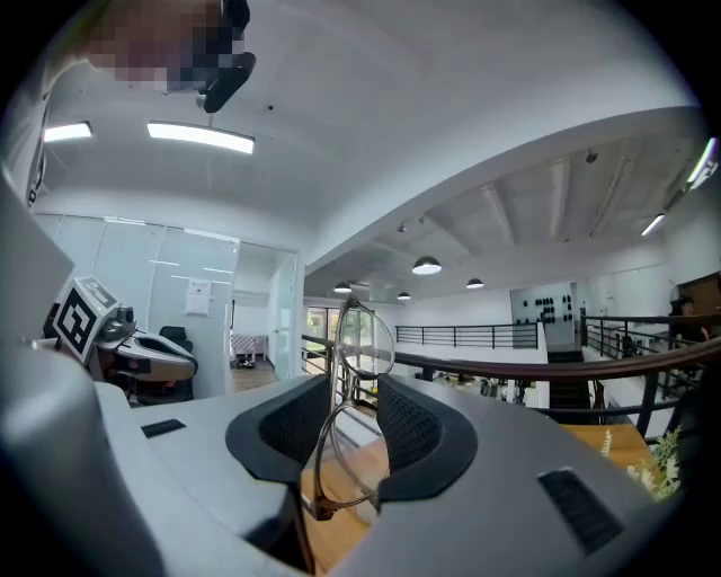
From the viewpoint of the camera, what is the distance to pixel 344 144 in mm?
1968

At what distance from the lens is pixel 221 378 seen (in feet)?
6.009

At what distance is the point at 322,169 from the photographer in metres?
2.350

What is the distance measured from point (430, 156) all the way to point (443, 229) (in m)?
3.493

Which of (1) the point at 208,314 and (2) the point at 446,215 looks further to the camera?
(2) the point at 446,215

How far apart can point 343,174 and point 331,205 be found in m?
0.509

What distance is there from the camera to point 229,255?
2084mm

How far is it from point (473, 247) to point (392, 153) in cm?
489.9

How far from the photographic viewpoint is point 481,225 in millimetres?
3856

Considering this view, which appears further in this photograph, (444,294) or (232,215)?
(444,294)

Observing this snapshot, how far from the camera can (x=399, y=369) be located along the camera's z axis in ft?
25.593

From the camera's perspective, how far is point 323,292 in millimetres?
5650

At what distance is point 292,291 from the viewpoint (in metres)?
2.652

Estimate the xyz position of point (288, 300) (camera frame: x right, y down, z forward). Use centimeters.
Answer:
(-118.3, 19.2, 273.0)

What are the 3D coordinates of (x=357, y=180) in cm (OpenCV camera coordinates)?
(-2.4, -134.8, 191.7)

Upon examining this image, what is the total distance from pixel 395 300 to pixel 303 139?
20.926 feet

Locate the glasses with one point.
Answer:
(350, 372)

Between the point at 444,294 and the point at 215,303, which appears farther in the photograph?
the point at 444,294
